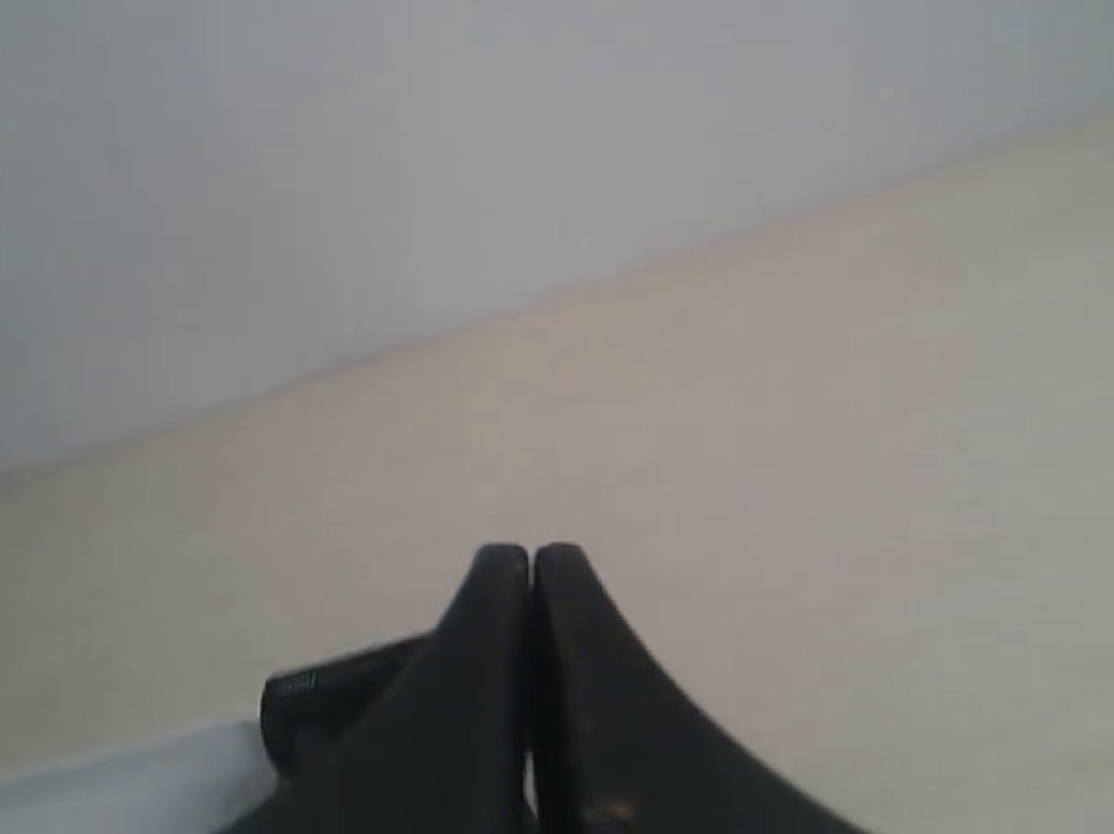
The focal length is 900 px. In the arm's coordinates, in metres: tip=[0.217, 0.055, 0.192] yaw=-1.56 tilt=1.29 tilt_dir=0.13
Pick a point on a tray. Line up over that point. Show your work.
Tray: pixel (108, 789)
Going straight down, the gripper lands: below the picture
Error right in the picture ≈ -0.285 m
Error up in the picture ≈ 0.128 m
Picture right, in the arm's axes = (cos(yaw), sin(yaw)) = (cos(-1.56), sin(-1.56)) = (0.011, -1.000)
Picture up, in the arm's axes = (-sin(yaw), cos(yaw)) = (1.000, 0.011)
Move = error right · picture right + error up · picture up = -0.285 · (0.011, -1.000) + 0.128 · (1.000, 0.011) = (0.125, 0.286) m
Target = tip + move = (0.217, 0.055) + (0.125, 0.286) = (0.342, 0.341) m
Length of the move = √(0.125² + 0.286²) = 0.312 m
Lined up to begin with (within 0.02 m)? 0.312 ≥ 0.02, so no
